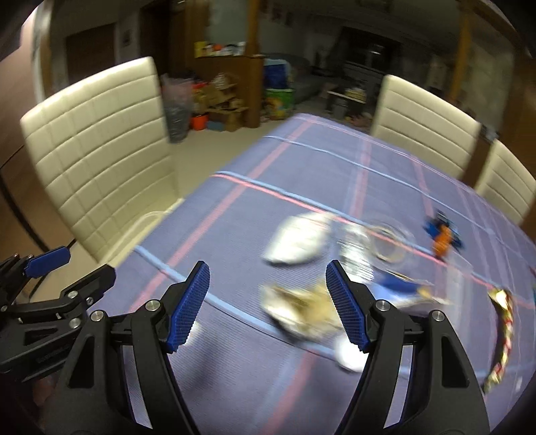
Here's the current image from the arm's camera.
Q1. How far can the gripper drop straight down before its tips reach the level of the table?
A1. 6.5 cm

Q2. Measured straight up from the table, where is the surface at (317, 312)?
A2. 2.0 cm

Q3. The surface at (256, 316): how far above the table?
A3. 0.0 cm

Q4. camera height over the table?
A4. 18.3 cm

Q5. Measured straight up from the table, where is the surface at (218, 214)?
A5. 0.0 cm

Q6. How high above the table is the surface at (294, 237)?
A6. 2.0 cm

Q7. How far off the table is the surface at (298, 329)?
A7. 1.8 cm

